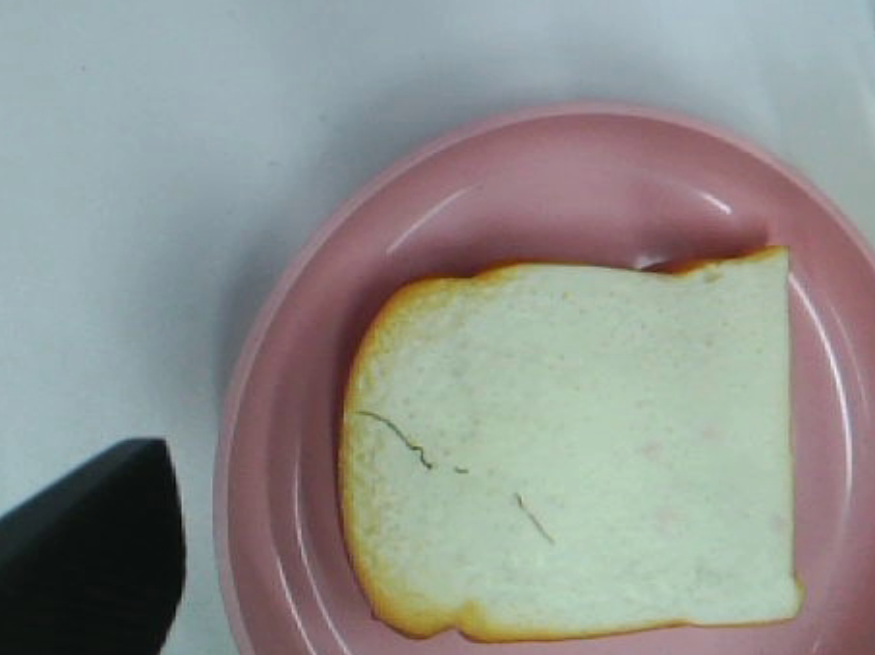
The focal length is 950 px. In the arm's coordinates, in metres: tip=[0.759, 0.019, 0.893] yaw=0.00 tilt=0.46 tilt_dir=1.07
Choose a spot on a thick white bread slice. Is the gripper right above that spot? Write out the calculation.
Thick white bread slice: at (568, 456)
Spot straight below the gripper: (413, 383)
Error right in the image ≈ 0.043 m
Error up in the image ≈ -0.020 m
Image right, in the arm's axes = (cos(yaw), sin(yaw)) = (cos(0.00), sin(0.00)) = (1.000, 0.000)
Image up, in the arm's axes = (-sin(yaw), cos(yaw)) = (0.000, 1.000)
Move = error right × image right + error up × image up = 0.043 × (1.000, 0.000) + (-0.020) × (0.000, 1.000) = (0.043, -0.020) m
Target = tip + move = (0.759, 0.019) + (0.043, -0.020) = (0.802, -0.001) m
Distance to move = √(0.043² + (-0.020)²) = 0.047 m
Lined up (within 0.02 m)? 0.047 ≥ 0.02, so no
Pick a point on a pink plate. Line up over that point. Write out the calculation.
Pink plate: at (580, 184)
Spot straight below the gripper: (413, 383)
Error right in the image ≈ 0.050 m
Error up in the image ≈ 0.058 m
Image right, in the arm's axes = (cos(yaw), sin(yaw)) = (cos(0.00), sin(0.00)) = (1.000, 0.000)
Image up, in the arm's axes = (-sin(yaw), cos(yaw)) = (0.000, 1.000)
Move = error right × image right + error up × image up = 0.050 × (1.000, 0.000) + 0.058 × (0.000, 1.000) = (0.050, 0.058) m
Target = tip + move = (0.759, 0.019) + (0.050, 0.058) = (0.809, 0.077) m
Distance to move = √(0.050² + 0.058²) = 0.077 m
Lined up before moving (within 0.02 m)? 0.077 ≥ 0.02, so no
